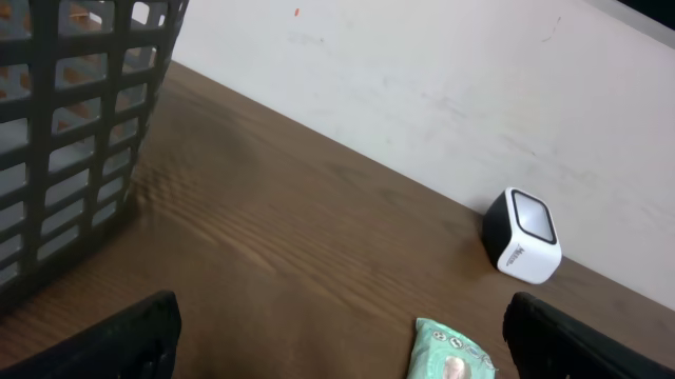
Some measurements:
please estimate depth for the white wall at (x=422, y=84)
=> 21.3 in
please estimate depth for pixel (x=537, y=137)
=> 21.6 in
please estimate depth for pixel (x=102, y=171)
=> 7.8 in
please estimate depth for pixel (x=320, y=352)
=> 10.8 in
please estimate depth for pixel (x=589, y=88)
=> 19.7 in
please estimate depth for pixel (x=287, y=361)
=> 10.1 in
